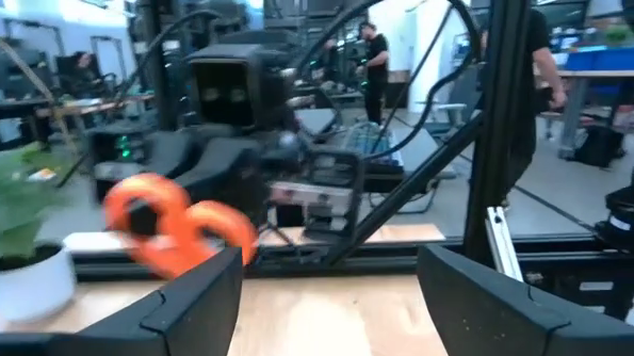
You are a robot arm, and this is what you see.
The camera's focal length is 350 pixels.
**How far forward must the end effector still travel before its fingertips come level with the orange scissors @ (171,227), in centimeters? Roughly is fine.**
2 centimetres.

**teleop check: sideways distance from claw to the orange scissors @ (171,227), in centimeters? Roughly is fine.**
6 centimetres left.

